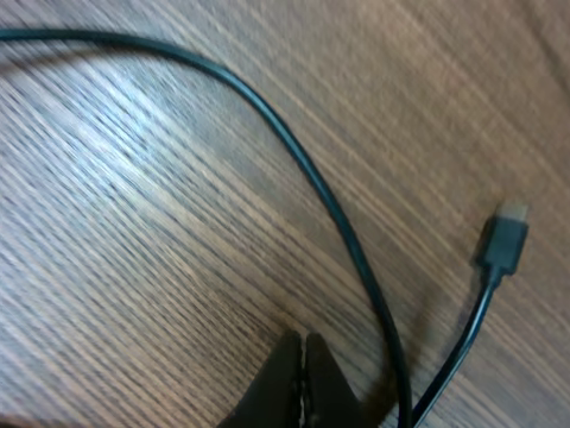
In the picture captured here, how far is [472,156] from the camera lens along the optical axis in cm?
11.6

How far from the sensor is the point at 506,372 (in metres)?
0.116

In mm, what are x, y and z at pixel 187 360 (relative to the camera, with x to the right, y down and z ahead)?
(-25, 38, 101)

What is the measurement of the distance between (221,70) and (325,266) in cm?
6.0

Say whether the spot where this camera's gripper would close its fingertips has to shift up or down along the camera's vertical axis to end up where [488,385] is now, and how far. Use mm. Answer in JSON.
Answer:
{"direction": "down", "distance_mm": 19}

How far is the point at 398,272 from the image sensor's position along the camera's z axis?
11.1 centimetres

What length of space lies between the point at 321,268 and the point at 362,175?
29mm

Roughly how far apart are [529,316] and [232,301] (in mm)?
94

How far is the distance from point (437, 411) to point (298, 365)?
5.7 centimetres

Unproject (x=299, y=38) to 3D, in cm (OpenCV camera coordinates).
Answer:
(0.4, -5.0, 10.9)

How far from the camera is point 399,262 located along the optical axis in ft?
0.365

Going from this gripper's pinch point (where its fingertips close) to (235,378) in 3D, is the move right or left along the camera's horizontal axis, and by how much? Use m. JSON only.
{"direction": "left", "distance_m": 0.018}

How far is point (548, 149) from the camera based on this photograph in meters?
0.121

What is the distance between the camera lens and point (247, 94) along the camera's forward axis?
103mm

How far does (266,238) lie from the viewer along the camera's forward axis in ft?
0.345

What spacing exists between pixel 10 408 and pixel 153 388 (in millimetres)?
32

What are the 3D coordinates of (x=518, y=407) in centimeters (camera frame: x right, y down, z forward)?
(7.4, 6.1, 11.6)

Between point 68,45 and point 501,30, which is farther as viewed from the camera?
point 501,30

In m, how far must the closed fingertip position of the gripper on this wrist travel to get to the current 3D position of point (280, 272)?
0.022

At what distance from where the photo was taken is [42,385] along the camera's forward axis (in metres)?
0.095

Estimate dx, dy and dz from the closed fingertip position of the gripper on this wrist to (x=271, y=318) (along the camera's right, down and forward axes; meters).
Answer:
(-0.008, -0.006, 0.010)

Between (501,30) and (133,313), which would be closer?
(133,313)

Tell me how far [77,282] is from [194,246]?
0.095ft

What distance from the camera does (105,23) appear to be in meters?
0.101
